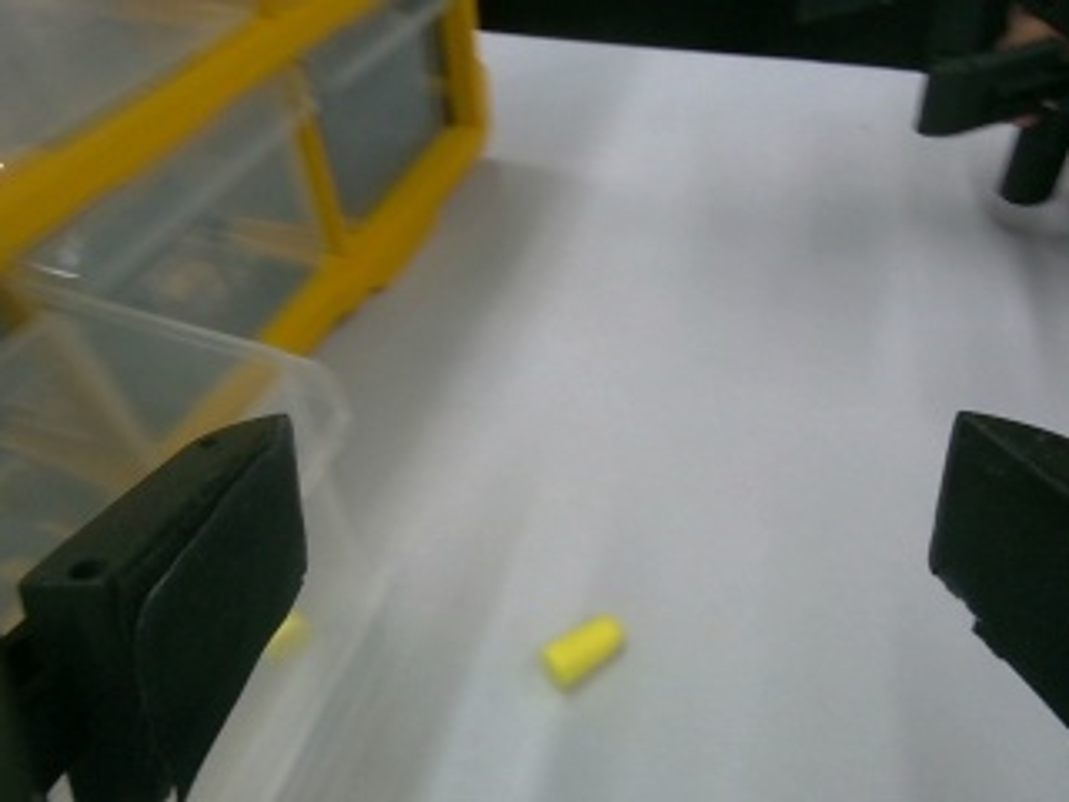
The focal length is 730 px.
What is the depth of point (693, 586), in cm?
22.5
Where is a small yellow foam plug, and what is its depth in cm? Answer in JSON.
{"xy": [586, 646], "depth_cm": 20.4}
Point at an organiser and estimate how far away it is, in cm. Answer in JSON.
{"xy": [195, 248], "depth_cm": 23.5}
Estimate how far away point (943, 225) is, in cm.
34.9
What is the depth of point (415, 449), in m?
0.264
